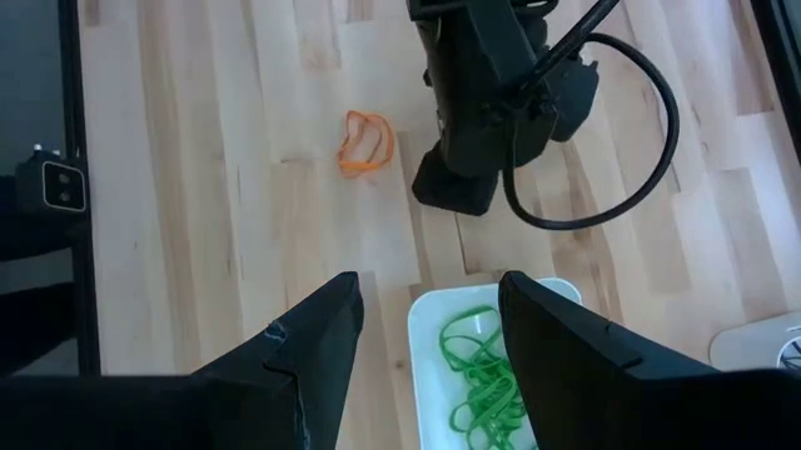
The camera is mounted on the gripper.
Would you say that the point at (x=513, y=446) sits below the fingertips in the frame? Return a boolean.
True
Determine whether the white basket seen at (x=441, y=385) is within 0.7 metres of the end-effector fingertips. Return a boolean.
True
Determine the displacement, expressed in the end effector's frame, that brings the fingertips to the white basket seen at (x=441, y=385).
Right: 0.028 metres, down: 0.219 metres and forward: 0.206 metres
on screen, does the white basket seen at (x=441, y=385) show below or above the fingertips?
Below
